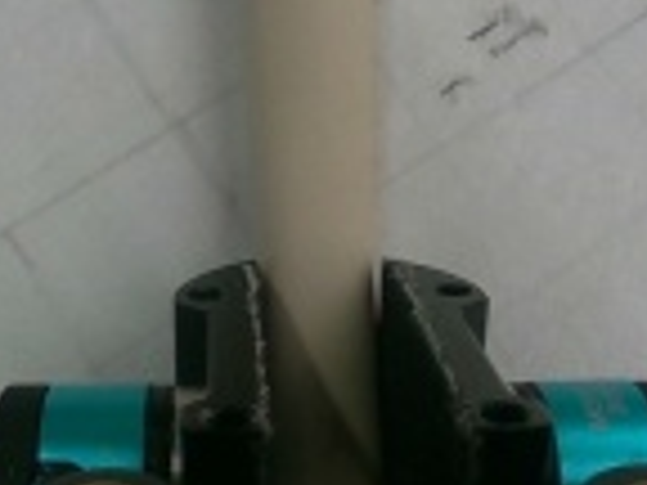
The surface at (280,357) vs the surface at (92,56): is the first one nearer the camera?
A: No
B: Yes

B

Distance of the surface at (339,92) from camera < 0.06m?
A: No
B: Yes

A

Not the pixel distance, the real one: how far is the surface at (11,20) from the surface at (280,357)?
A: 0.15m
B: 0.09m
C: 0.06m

C

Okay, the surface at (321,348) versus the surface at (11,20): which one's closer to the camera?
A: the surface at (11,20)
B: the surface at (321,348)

B

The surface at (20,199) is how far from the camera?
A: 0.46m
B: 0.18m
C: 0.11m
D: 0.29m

C

